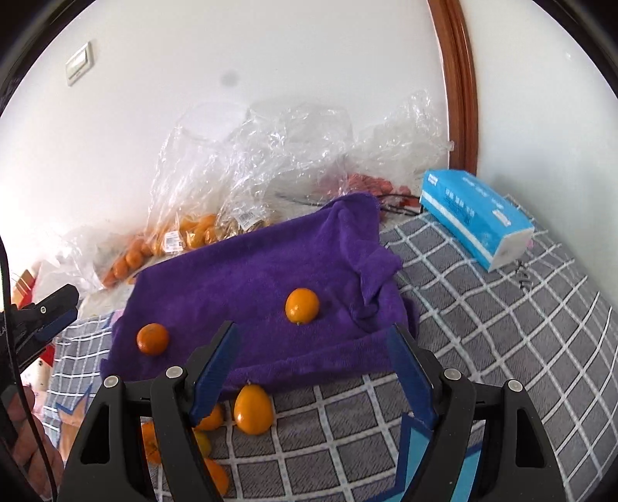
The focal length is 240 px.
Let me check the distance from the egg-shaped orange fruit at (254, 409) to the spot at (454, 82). About 64.1 centimeters.
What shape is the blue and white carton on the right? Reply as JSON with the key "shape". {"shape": "rectangular box"}
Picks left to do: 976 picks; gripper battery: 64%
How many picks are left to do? 976 picks
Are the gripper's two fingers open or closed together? The gripper's two fingers are open.
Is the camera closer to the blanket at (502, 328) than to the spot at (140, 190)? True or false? True.
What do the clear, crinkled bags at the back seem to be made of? Clear plastic
